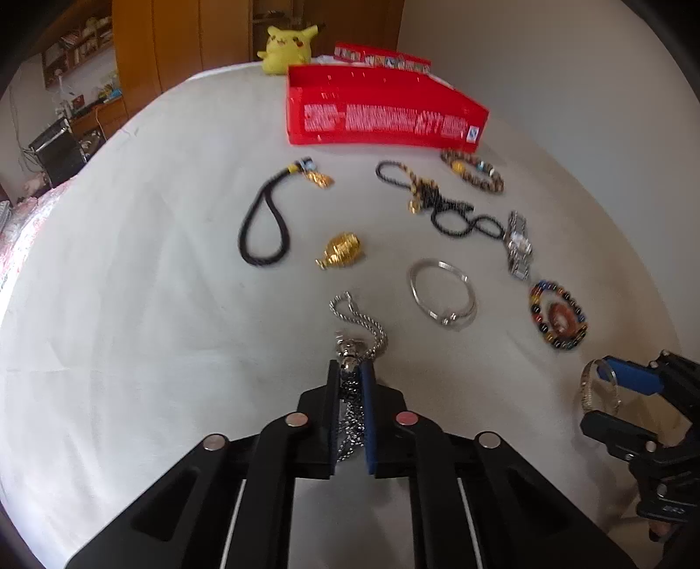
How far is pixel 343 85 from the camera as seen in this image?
14.16 inches

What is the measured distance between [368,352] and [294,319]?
43mm

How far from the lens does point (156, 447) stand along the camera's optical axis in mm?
92

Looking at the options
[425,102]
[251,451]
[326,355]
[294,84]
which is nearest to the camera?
[251,451]

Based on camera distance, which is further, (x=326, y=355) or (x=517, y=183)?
(x=517, y=183)

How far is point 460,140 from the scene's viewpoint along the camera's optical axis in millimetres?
274

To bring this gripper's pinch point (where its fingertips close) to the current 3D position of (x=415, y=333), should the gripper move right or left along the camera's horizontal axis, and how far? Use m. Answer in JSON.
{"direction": "right", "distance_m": 0.037}

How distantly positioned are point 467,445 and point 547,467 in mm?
99

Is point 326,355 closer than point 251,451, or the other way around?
point 251,451

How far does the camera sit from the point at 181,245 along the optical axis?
0.163m

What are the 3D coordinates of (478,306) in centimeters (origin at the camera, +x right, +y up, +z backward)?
(8.3, -0.6, -15.8)

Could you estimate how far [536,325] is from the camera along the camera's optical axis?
0.505 ft

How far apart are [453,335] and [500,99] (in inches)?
60.75

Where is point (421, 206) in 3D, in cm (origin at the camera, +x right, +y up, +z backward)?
(5.9, 7.5, -20.6)

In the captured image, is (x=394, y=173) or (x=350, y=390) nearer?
(x=350, y=390)

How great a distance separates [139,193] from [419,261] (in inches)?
10.82

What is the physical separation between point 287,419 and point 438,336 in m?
0.098

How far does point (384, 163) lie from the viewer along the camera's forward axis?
241 millimetres

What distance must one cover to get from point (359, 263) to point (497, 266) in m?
0.107

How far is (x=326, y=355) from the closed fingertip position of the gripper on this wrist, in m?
0.013

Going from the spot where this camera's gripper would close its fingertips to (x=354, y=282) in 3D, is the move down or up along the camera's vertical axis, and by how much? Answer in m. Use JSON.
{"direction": "up", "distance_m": 0.044}

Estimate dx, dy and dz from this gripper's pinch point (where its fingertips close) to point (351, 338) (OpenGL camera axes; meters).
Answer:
(0.001, 0.013, -0.007)

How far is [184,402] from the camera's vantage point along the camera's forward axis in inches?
4.28

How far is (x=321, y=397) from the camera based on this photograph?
93 mm

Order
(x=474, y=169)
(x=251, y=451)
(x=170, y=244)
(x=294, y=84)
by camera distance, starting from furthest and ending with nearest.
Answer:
(x=294, y=84) → (x=474, y=169) → (x=170, y=244) → (x=251, y=451)

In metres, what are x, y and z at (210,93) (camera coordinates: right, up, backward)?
(-0.308, 0.452, -0.405)

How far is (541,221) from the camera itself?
0.229m
